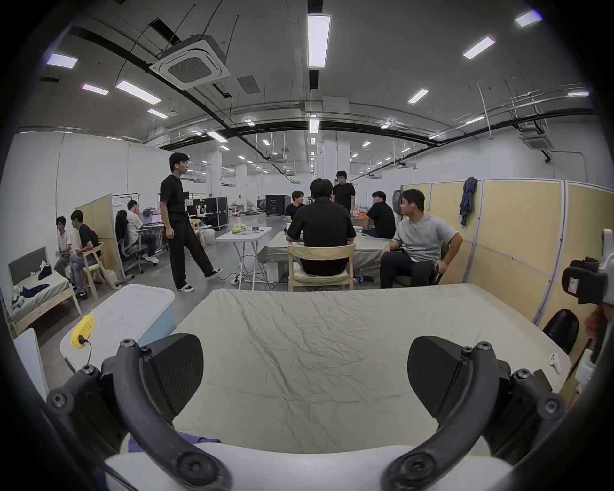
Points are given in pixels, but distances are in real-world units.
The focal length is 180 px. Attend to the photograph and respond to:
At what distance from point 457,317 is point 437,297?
238 mm

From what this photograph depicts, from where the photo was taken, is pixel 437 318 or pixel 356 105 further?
pixel 356 105

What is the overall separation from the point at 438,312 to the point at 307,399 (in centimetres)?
81.9

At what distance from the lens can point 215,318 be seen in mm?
794

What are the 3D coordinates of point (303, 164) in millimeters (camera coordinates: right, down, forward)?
(-142, -3511, 7251)

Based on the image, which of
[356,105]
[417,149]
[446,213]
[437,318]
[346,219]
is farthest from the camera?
[417,149]

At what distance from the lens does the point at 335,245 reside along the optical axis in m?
1.42

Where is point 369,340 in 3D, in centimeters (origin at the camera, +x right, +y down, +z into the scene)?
(26.2, 39.7, 67.4)

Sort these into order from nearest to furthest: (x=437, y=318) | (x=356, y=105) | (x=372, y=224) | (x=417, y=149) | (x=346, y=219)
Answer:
1. (x=437, y=318)
2. (x=346, y=219)
3. (x=372, y=224)
4. (x=356, y=105)
5. (x=417, y=149)

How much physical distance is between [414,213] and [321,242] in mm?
890

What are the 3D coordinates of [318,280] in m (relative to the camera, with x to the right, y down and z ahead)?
(0.088, 0.273, 1.429)

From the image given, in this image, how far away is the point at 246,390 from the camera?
438 mm

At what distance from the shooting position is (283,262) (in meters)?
2.16

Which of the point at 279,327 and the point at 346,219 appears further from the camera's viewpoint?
the point at 346,219

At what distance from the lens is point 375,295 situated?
3.400 ft

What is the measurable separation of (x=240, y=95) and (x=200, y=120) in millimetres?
1754

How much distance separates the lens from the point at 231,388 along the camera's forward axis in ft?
1.44

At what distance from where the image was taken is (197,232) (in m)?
3.75

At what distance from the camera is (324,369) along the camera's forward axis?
0.55 m

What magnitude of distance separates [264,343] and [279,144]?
801.2cm

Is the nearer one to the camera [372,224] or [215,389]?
[215,389]

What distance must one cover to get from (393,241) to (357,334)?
1.29m

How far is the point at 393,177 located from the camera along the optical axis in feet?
11.18
